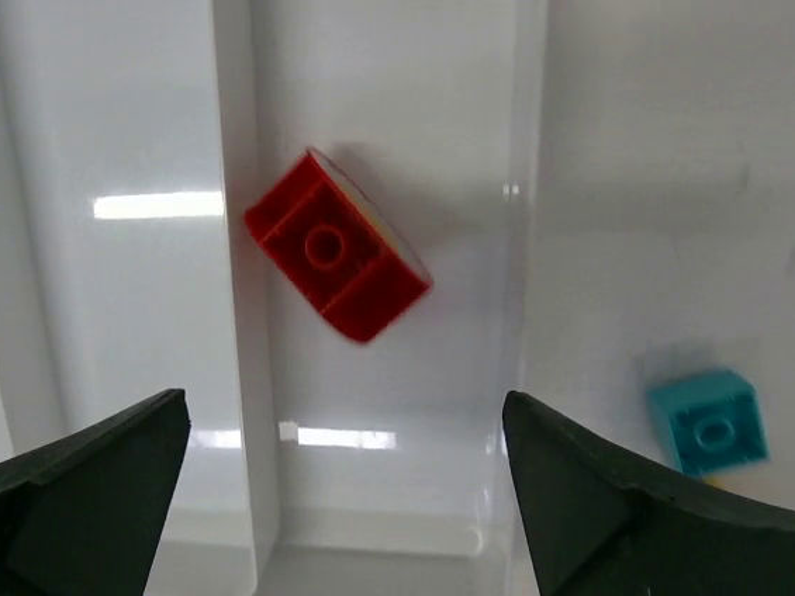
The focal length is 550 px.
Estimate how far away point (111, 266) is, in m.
0.224
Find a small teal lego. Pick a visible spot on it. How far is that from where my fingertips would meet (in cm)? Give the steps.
Where the fingertips would meet: at (343, 404), depth ≈ 14.9 cm
Small teal lego: at (705, 415), depth ≈ 20.1 cm
Forward = object depth − fingertip depth = 20.1 − 14.9 = 5.2 cm
Right of the fingertips ≈ 13.1 cm
Down from the fingertips ≈ 1.1 cm
Straight-line distance = √(forward² + right² + down²) = √(5.2² + 13.1² + 1.1²) = 14.1 cm
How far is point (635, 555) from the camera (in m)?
0.077
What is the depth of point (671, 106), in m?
0.188
